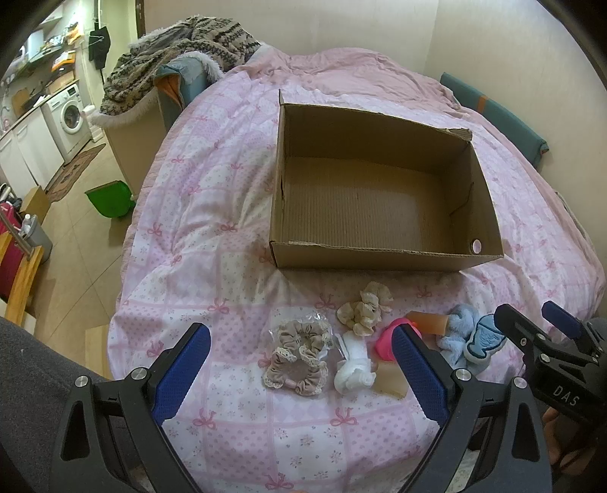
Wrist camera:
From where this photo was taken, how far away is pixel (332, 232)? 31 centimetres
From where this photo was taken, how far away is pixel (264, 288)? 26 centimetres
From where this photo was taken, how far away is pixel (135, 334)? 21 centimetres
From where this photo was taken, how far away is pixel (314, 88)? 78 centimetres
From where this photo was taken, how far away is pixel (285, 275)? 27 centimetres
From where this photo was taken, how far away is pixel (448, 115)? 82 centimetres
